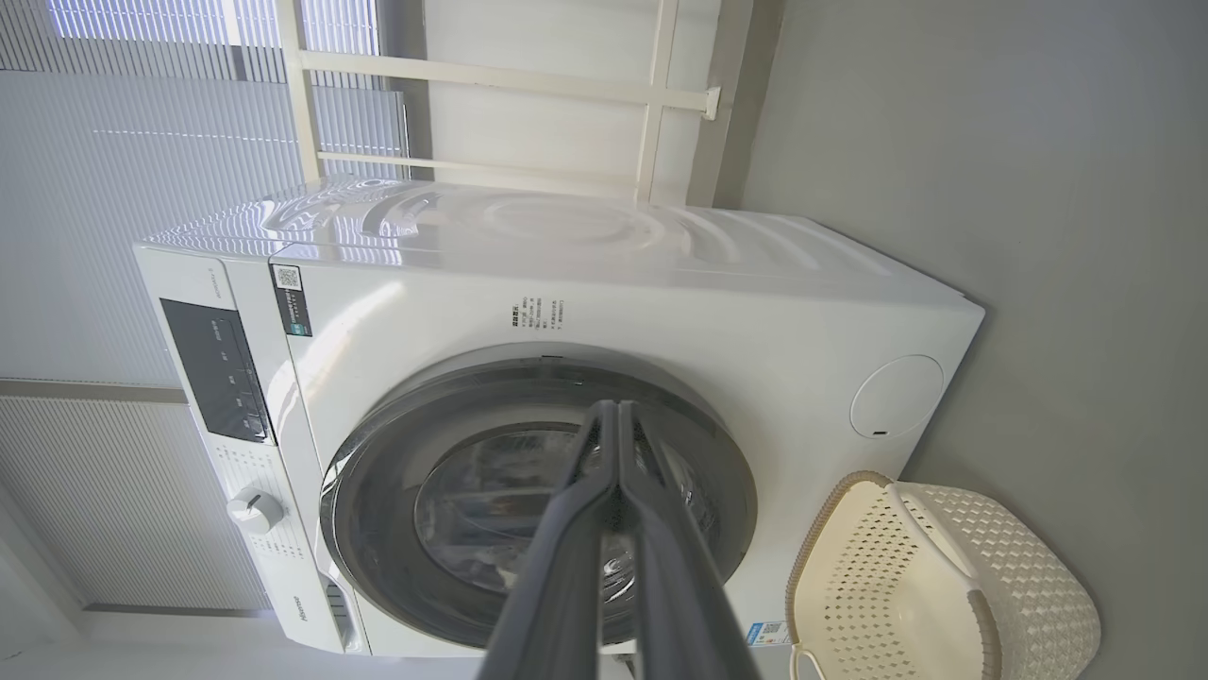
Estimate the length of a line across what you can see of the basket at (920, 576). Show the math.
Physical span: about 27.4 cm
Endpoints: (791, 576), (1073, 576)
Span in the image = 1073 - 791 = 282 px
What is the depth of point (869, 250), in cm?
58.4
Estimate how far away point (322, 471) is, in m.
0.47
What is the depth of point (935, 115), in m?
0.55
